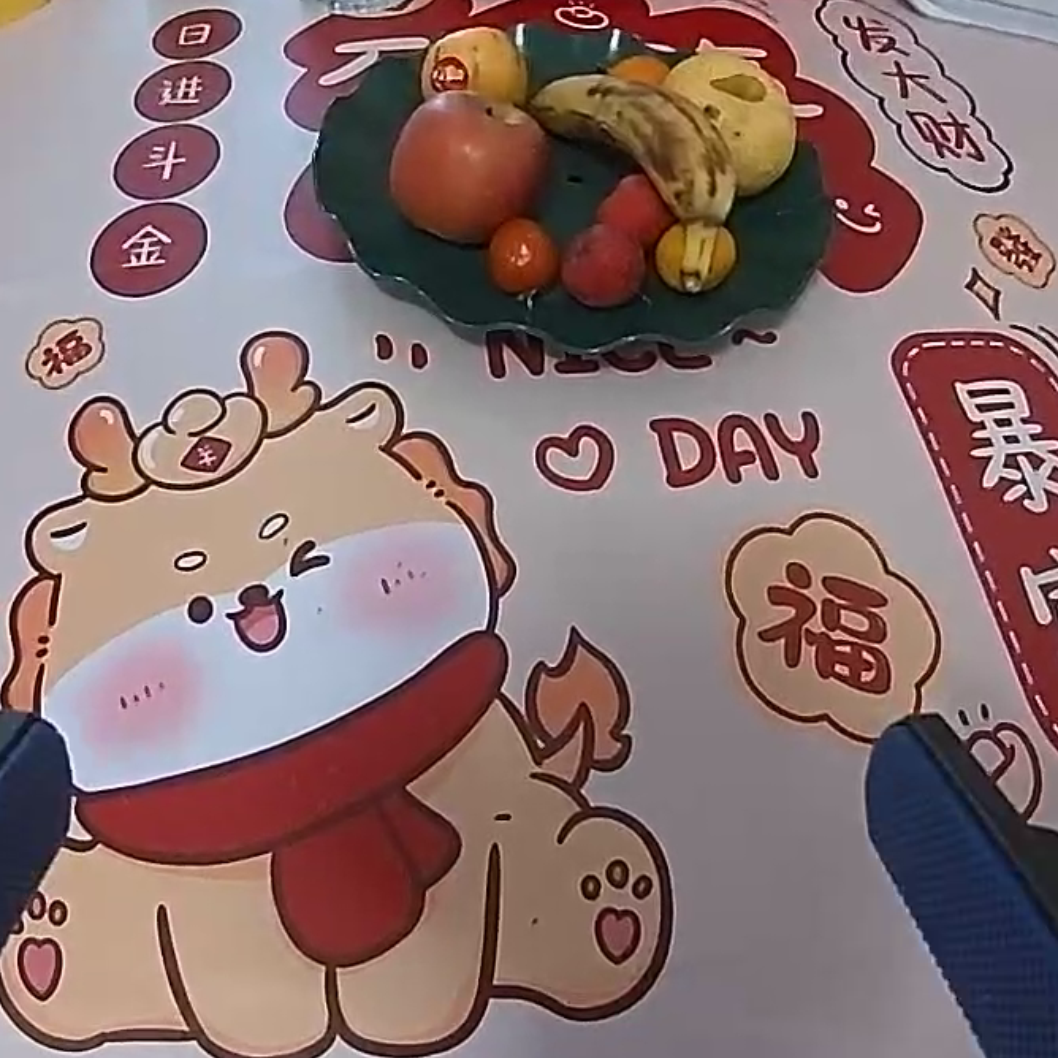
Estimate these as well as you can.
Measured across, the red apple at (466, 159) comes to 6.3 cm.
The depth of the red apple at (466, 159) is 38.2 cm.
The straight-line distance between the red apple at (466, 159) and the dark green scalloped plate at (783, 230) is 15.2 cm.
